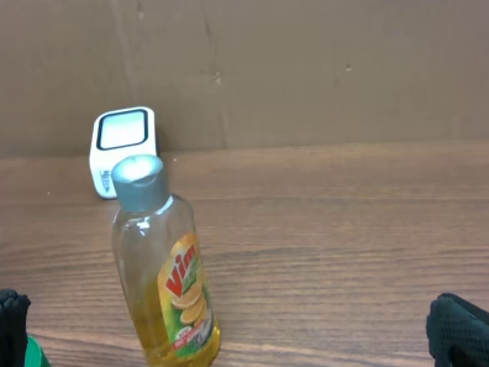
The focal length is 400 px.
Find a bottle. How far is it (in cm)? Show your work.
Location: (154, 236)
Endpoints: (120, 278), (200, 260)
Size in pixels = sqrt((200 - 120)^2 + (278 - 260)^2) = 82 px
Real size ≈ 5.1 cm
Depth = focal length * real size / size in pixels = 400 * 5.1 / 82 = 24.9 cm
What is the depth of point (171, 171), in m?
0.61
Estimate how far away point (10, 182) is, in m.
0.65
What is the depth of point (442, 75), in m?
0.54
